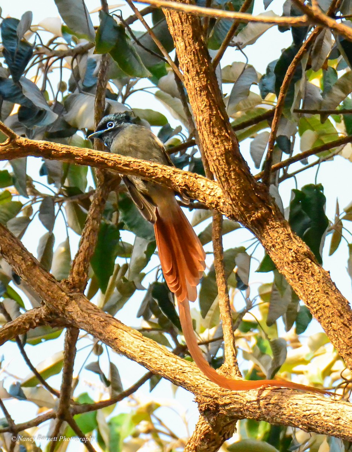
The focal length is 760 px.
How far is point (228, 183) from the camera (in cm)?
48.1
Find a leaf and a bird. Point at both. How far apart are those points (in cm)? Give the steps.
Leaf: pixel (309, 216), depth ~ 59.0 cm
Bird: pixel (171, 235), depth ~ 63.1 cm
Gap across the image ~ 10.8 cm
Depth gap = 63.1 - 59.0 = 4.1 cm
Total distance = sqrt(gap across the image**2 + depth gap**2) = sqrt(10.8**2 + 4.1**2) = 11.6 cm
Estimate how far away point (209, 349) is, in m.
0.720
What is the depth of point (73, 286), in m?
0.591
